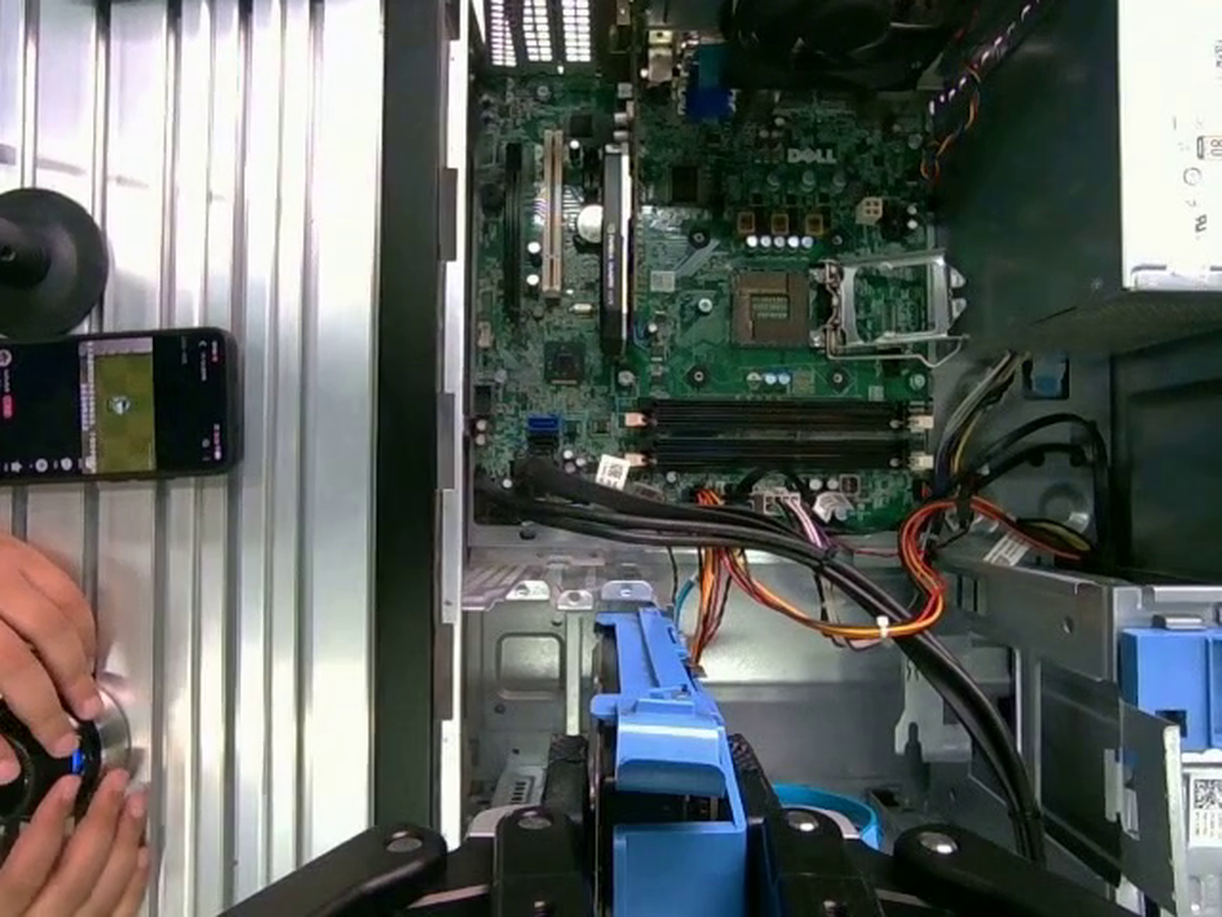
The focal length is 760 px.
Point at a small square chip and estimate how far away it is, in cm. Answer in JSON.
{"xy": [562, 354], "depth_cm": 39.9}
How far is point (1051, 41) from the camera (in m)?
0.308
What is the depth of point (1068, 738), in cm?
29.3
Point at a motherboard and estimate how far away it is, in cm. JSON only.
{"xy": [659, 354], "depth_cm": 40.3}
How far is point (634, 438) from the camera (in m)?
0.400
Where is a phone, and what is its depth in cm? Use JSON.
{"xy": [138, 405], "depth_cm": 40.2}
